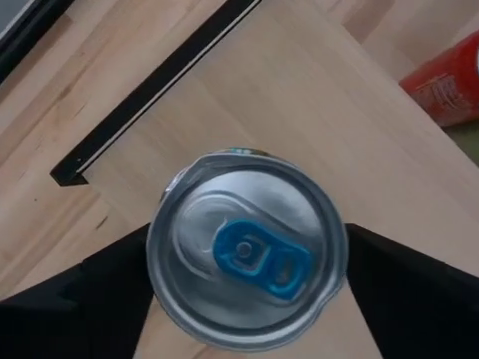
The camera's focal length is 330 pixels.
Operator: How far off is the red cola can at pixel [478, 81] from whoever took this picture? Give it in cm. Number only.
Robot: 22.7
Operator: How far off is the canned beverage at pixel [247, 251] from whoever took this picture? Give it in cm. Number only.
Robot: 9.1
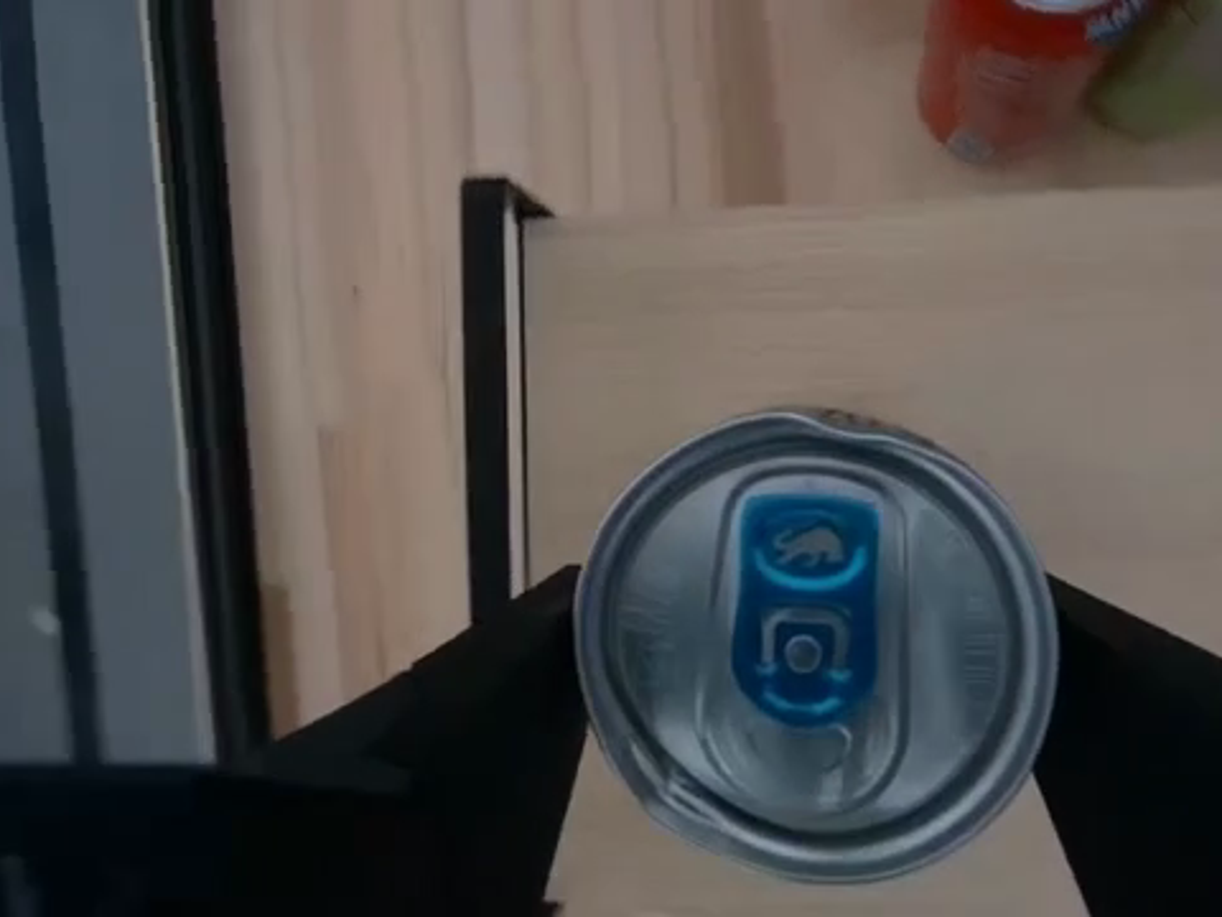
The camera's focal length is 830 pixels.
Operator: How far off is the can at pixel [1017, 52] from whoever took this picture? Give it in cm. Number only.
Robot: 23.8
Operator: How far off is the canned beverage at pixel [818, 653] from whoever took this picture? Give it in cm. Number only.
Robot: 8.3
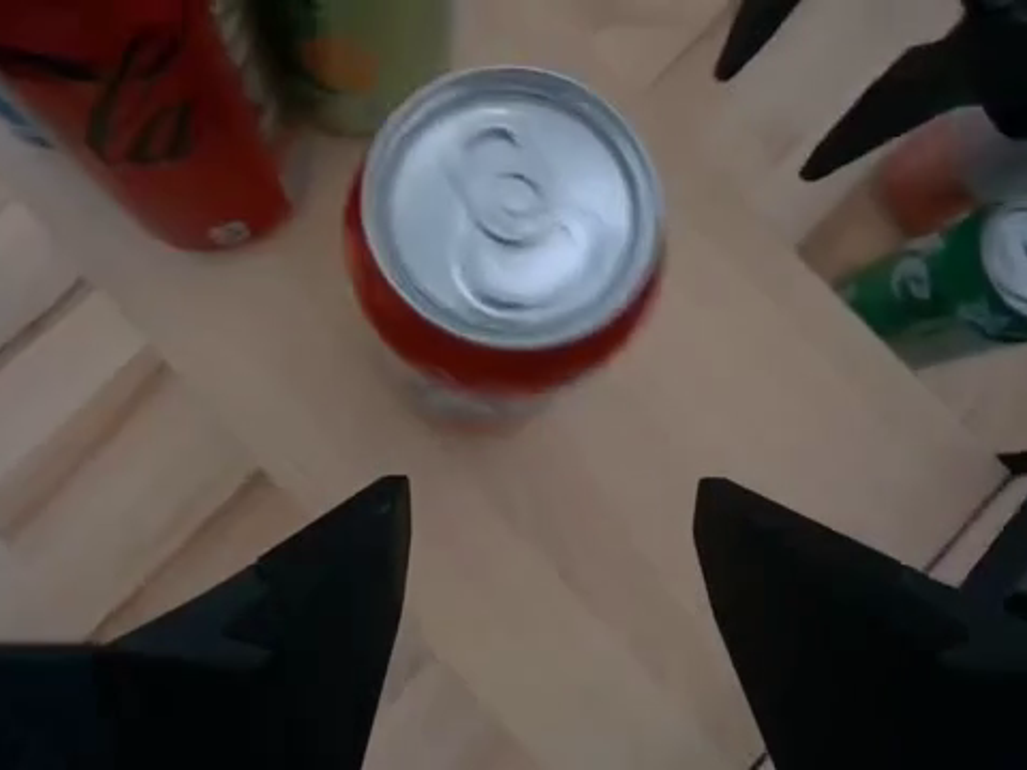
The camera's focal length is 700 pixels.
Operator: How far off is the green can at pixel [987, 285] from whoever took this picture? Give it in cm. Number only.
Robot: 29.2
Operator: How far off is the silver-and-red can at pixel [501, 217] from whoever took this picture? Give it in cm. Number only.
Robot: 12.3
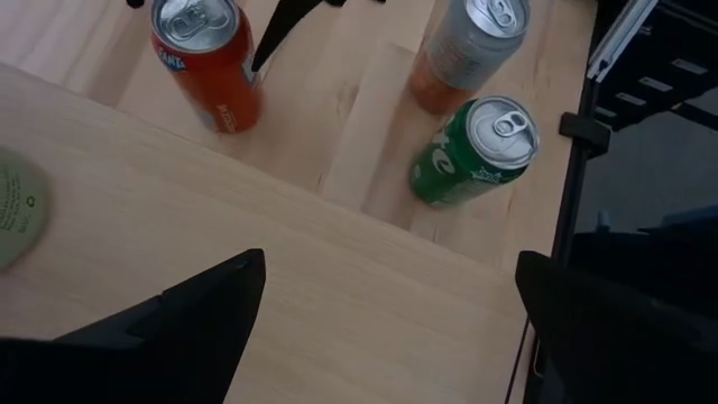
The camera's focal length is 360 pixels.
Operator: How far off is the green can at pixel [479, 153] from whoever took this picture? Give it in cm. Number only.
Robot: 24.3
Operator: How far off is the orange-red can at pixel [203, 44] from whoever took this picture? Give it in cm. Number only.
Robot: 22.9
